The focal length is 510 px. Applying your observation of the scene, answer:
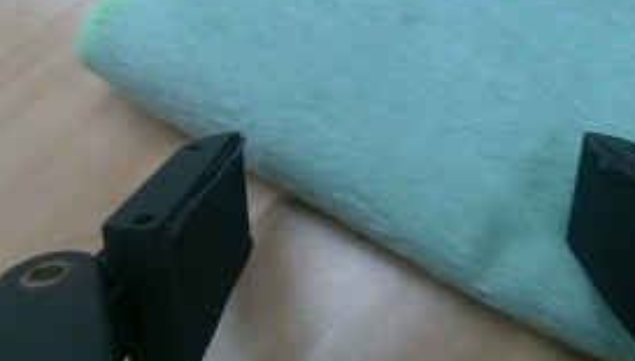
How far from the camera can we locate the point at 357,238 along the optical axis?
11.2 cm

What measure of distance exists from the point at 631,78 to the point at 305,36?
0.08 meters

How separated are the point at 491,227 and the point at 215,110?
64 mm

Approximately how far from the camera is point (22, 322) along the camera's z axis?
0.06 meters

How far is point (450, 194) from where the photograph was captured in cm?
10.8

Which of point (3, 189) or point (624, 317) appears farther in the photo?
point (3, 189)

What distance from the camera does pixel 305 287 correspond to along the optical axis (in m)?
0.11

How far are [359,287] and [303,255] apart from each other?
0.047ft

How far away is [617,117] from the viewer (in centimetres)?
11.3

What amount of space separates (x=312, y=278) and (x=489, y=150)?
0.161 ft

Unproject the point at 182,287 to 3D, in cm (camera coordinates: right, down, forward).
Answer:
(-1.8, 1.5, 7.3)

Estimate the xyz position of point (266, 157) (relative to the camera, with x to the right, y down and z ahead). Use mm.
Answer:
(-11, -5, 115)

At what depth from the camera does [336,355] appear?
103 millimetres

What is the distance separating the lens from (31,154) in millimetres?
134

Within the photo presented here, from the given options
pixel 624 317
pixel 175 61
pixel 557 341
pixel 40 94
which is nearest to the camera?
pixel 624 317

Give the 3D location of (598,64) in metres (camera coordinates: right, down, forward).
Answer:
(0.071, -0.029, 0.119)

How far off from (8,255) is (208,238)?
0.07 m

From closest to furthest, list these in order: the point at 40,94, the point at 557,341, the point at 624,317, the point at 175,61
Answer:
the point at 624,317 < the point at 557,341 < the point at 175,61 < the point at 40,94

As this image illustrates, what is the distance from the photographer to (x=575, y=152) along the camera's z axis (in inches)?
4.01

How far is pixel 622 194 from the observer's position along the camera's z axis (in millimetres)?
75

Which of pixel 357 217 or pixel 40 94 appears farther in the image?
pixel 40 94

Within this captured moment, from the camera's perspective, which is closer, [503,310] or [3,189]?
[503,310]

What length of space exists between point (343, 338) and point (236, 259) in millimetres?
30
